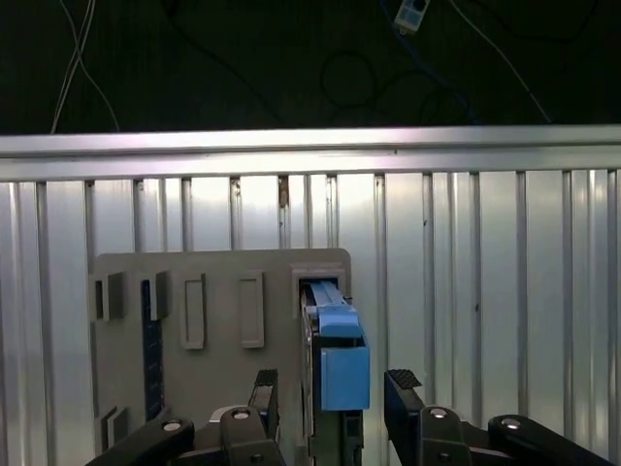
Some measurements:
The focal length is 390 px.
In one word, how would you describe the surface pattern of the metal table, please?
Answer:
Ribbed
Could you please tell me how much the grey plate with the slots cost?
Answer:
I can't tell what the grey plate cost from a photo.
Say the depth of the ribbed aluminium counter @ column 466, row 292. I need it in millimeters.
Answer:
322 millimeters
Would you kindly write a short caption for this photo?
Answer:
A black robot gripper reaches towards a blue part in a grey fixture on a metal surface.
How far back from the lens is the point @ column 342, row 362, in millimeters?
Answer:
160 millimeters
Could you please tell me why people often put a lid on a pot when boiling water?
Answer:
A lid traps heat and steam, so the water boils sooner.
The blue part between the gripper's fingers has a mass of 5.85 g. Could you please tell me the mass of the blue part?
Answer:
The blue part has a mass of 5.85 g.
